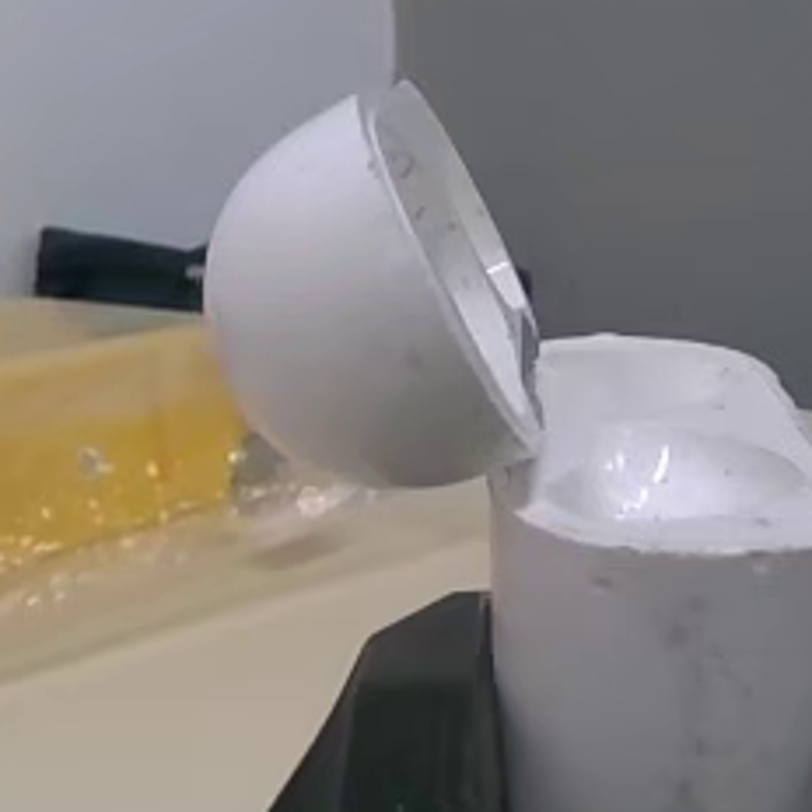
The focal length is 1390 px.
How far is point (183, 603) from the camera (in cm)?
48.5
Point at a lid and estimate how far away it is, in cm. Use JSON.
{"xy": [362, 288], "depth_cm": 6.9}
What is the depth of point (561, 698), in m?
0.073
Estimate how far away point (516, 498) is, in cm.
7.4
